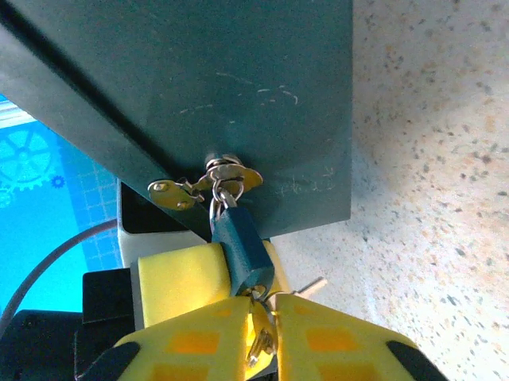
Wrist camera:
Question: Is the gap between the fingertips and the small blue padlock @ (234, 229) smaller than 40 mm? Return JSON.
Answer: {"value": true}

